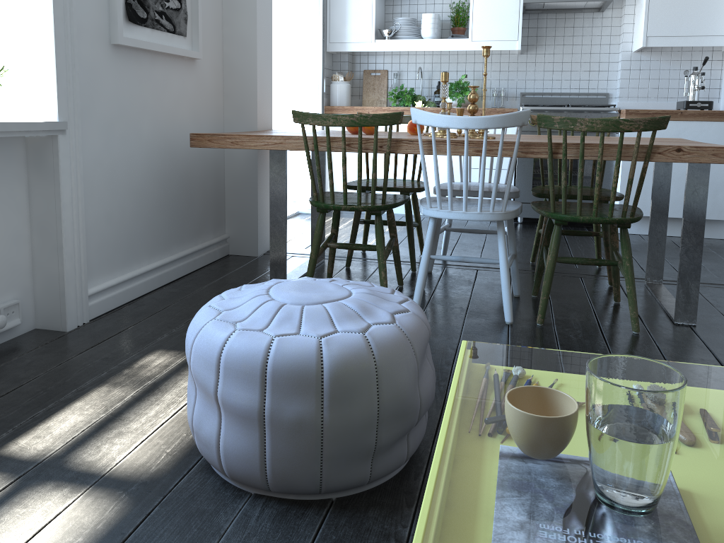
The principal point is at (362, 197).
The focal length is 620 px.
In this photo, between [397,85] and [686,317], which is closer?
[686,317]

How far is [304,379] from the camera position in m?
1.24

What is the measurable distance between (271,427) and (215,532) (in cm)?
22

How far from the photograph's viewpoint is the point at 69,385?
1841mm

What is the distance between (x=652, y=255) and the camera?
3045mm

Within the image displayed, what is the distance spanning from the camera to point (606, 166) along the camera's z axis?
4.53 m

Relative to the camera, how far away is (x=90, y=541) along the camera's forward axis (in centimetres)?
118

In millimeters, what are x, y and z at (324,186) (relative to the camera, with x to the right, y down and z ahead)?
(-203, -60, 3403)

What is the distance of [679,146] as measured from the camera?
7.46 ft

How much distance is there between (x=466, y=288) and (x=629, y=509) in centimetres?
234

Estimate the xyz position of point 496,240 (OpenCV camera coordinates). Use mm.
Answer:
(892, 288, 4122)

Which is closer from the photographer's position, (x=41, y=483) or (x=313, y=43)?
(x=41, y=483)

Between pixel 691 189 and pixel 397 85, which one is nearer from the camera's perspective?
pixel 691 189

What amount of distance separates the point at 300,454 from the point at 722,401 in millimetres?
7552

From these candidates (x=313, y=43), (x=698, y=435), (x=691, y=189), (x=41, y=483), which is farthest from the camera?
(x=313, y=43)

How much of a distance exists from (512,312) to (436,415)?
3.30ft

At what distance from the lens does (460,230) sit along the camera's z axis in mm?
3365

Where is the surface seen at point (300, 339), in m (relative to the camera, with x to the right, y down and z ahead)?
(-0.13, 0.29, 1.29)

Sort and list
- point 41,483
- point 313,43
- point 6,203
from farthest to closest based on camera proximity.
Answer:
1. point 313,43
2. point 6,203
3. point 41,483

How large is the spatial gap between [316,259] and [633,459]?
209 cm

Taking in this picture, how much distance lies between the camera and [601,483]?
0.66 m

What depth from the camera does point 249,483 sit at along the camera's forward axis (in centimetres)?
131

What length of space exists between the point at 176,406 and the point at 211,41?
6.97ft
